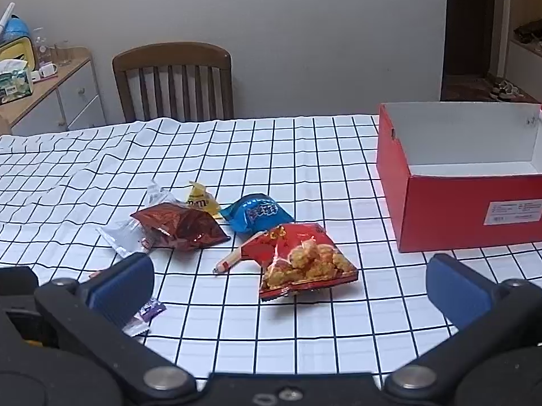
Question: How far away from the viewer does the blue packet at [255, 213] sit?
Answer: 20 in

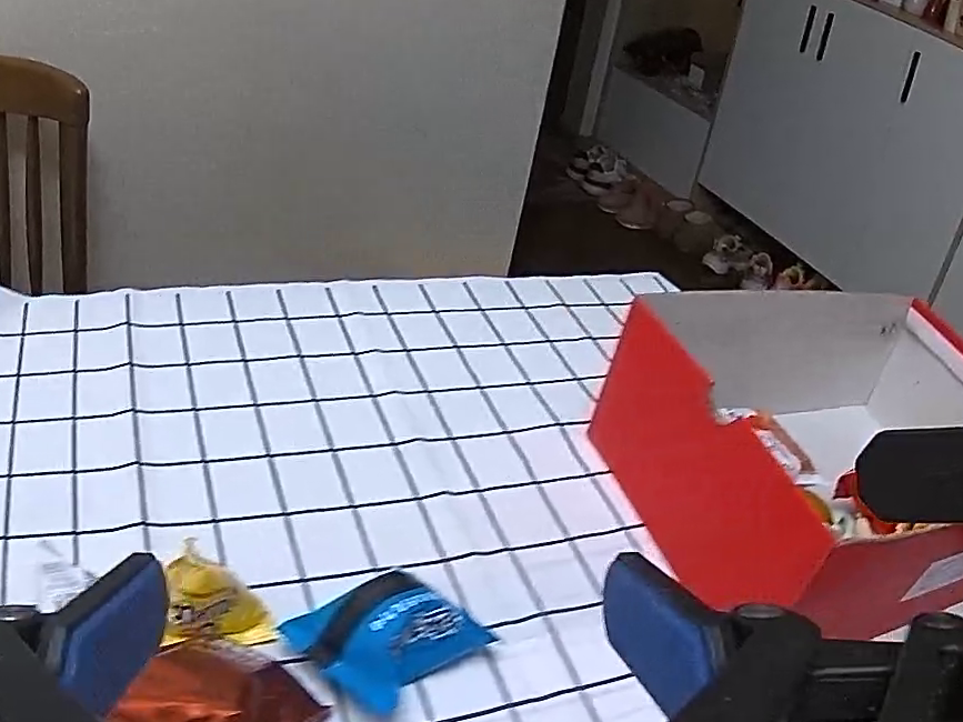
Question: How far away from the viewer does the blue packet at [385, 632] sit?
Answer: 13 in

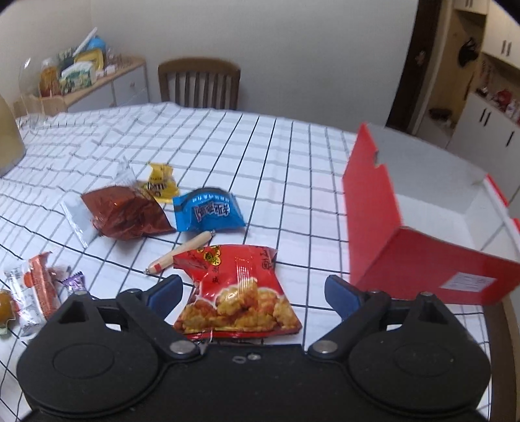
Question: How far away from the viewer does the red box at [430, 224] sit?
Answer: 13 in

